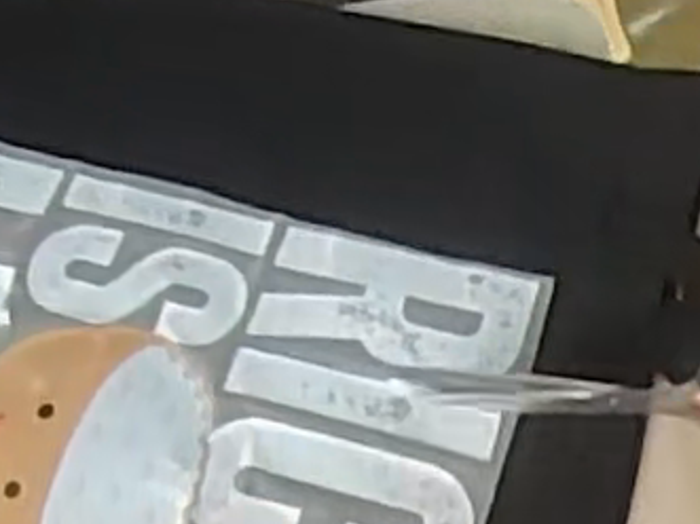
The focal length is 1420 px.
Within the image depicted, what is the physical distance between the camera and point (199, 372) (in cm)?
54.9

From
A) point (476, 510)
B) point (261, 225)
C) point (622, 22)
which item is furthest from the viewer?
point (622, 22)

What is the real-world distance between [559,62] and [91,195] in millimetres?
201

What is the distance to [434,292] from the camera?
554mm

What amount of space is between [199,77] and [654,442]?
0.801ft

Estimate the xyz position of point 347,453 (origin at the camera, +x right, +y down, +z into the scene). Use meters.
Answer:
(-0.001, 0.071, 0.530)

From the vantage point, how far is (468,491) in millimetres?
517

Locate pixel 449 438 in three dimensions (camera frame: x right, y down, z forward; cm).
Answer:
(3.7, 6.6, 52.9)

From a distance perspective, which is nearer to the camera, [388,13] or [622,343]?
[622,343]

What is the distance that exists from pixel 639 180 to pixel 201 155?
17.9 cm

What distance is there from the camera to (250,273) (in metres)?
0.567

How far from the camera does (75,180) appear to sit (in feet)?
1.946

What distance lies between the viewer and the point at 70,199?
1.936ft

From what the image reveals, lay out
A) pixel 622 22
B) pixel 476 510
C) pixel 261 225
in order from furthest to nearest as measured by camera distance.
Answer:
pixel 622 22 → pixel 261 225 → pixel 476 510

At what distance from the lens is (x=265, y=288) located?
0.564 meters

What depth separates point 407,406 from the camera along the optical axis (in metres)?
0.536

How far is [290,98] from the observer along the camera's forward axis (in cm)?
58.6

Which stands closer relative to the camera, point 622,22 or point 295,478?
point 295,478

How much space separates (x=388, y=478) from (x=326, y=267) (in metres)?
0.092

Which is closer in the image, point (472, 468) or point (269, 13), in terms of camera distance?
point (472, 468)

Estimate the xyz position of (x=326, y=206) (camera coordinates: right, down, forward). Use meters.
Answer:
(-0.009, -0.023, 0.574)

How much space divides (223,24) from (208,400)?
17.0cm

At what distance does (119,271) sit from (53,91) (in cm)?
9.3
